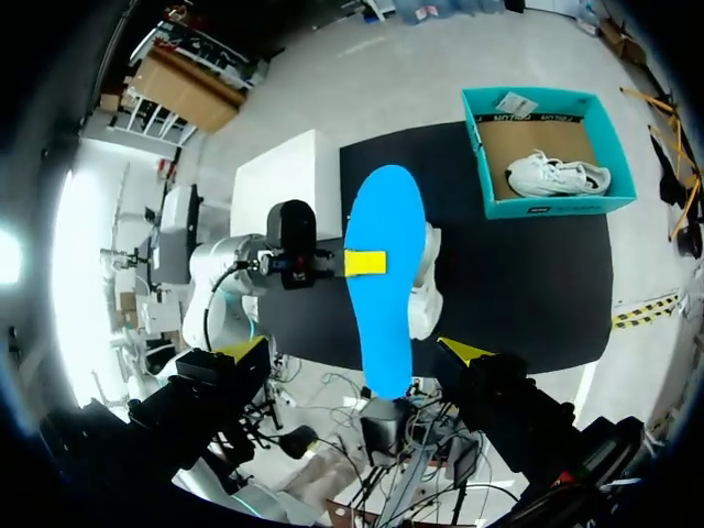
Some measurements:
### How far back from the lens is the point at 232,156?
2.41 metres

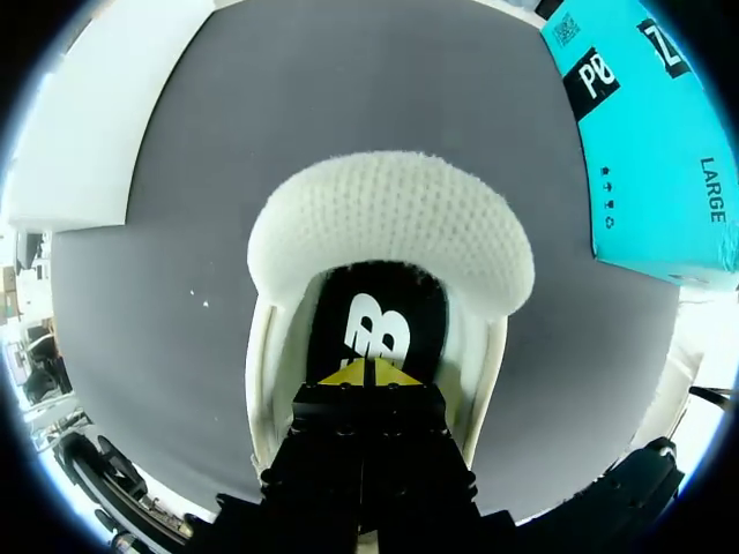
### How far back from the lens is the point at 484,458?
0.15 metres

